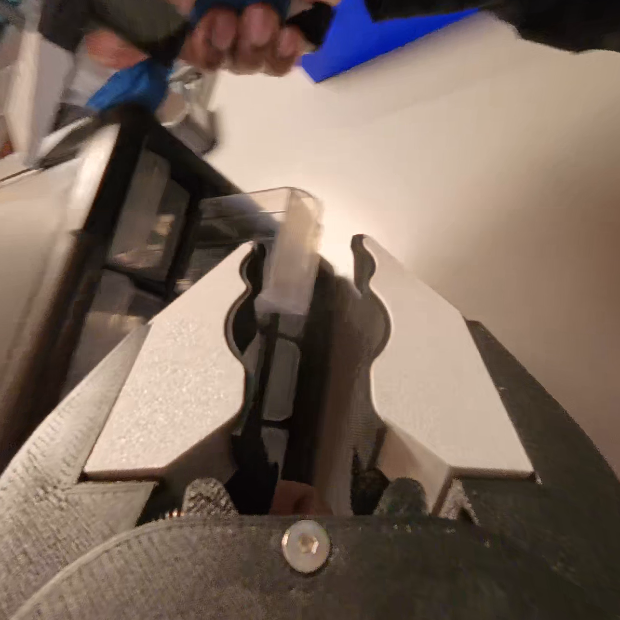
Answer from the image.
* **farther from lens, the surface at <246, 282> or the surface at <89, 436>:** The surface at <246, 282>
* **far object the surface at <165, 390> vs the surface at <283, 255>:** The surface at <283, 255>
* **farther item, the surface at <78, 120> vs the surface at <428, 226>:** The surface at <428, 226>
* **measured distance the surface at <101, 326> to the surface at <165, 390>:** 10.1 cm
